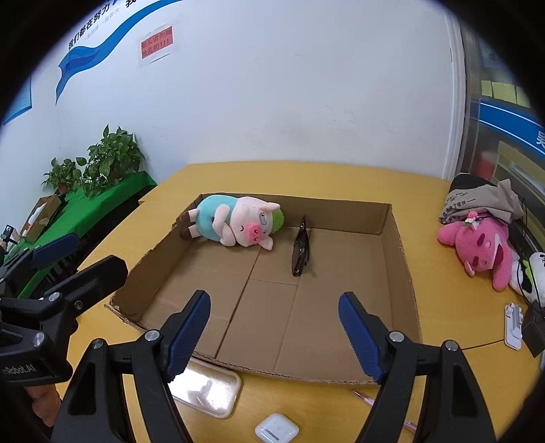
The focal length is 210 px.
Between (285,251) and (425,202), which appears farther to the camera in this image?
(425,202)

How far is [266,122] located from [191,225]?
24.12 inches

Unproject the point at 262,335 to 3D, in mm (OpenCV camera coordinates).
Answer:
(-15, 161, 310)

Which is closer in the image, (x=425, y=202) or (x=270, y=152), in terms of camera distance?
(x=425, y=202)

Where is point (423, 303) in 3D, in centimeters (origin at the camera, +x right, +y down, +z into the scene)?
(28.9, 13.1, 30.7)

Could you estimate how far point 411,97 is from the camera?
0.58m

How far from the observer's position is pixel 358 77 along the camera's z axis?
0.60 metres

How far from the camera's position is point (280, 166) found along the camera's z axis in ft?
2.91

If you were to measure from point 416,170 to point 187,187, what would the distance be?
3.417 feet

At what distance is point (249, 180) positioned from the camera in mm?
792

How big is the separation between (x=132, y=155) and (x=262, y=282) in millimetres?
1161

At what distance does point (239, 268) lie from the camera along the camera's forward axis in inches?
16.90

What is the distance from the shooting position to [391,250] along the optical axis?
376 millimetres

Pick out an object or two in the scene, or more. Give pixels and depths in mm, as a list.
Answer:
- pink pen (365, 398): 203 mm
- box (398, 259): 333 mm

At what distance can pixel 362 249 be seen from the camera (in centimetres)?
43.5

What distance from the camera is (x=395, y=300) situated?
304 mm

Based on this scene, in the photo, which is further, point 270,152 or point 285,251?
point 270,152

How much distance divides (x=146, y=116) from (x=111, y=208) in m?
0.55
